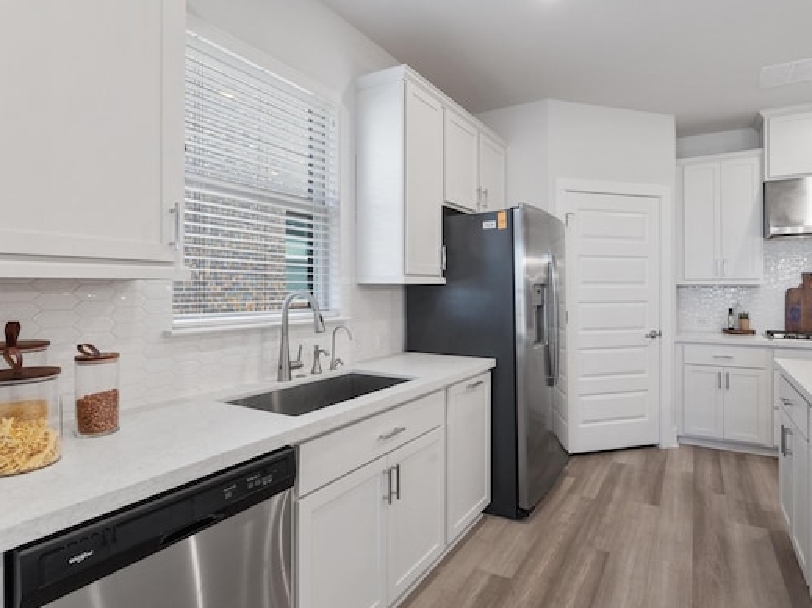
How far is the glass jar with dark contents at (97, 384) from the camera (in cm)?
127.4
